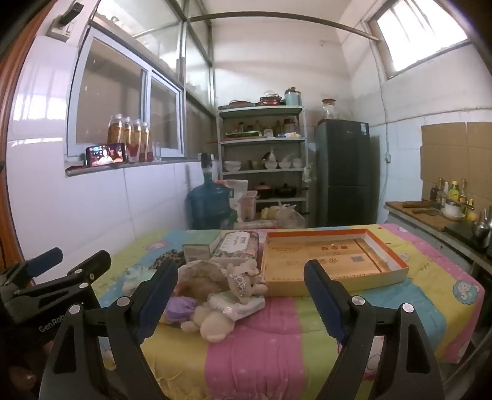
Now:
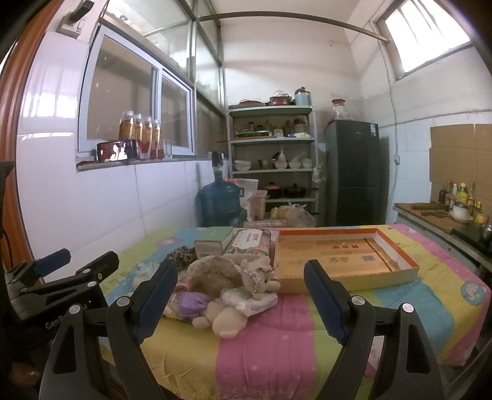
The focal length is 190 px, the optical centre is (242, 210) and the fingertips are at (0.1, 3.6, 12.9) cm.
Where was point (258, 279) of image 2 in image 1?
[243, 283]
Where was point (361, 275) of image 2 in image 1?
[351, 277]
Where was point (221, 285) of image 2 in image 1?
[208, 289]
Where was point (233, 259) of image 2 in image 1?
[221, 263]
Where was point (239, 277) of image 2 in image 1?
[225, 281]
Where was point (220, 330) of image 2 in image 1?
[208, 334]
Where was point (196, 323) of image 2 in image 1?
[185, 327]
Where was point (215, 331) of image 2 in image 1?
[203, 335]
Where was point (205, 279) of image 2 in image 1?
[193, 284]
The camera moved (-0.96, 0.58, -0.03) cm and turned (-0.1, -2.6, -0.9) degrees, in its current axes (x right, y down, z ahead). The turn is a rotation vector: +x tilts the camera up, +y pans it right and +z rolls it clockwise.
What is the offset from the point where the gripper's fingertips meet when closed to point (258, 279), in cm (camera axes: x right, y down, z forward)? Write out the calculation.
In image 1: (243, 283)
Lens distortion: small
Corrected for the turn = (243, 283) rotated by (0.1, 2.6, 0.9) degrees = (250, 283)
Shift in x = 250 - 258 = -8 px, too small to triangulate
Estimated depth ~ 24.0 cm
Right of the camera ~ 2.1 cm
Down from the camera ~ 9.1 cm
From the fingertips = (right, down, depth) - fingertips = (2.1, 9.1, 24.0) - (0.1, 3.6, 12.9) = (2.0, 5.5, 11.1) cm
Would closing now pinch that exact spot? no
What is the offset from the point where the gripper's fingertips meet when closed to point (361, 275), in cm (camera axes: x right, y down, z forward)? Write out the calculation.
In image 1: (351, 277)
Lens distortion: too large to triangulate
Estimated depth ~ 25.8 cm
Right of the camera ~ 20.0 cm
Down from the camera ~ 10.9 cm
From the fingertips = (right, down, depth) - fingertips = (20.0, 10.9, 25.8) - (0.1, 3.6, 12.9) = (19.9, 7.3, 12.9) cm
Would closing now pinch that exact spot? no
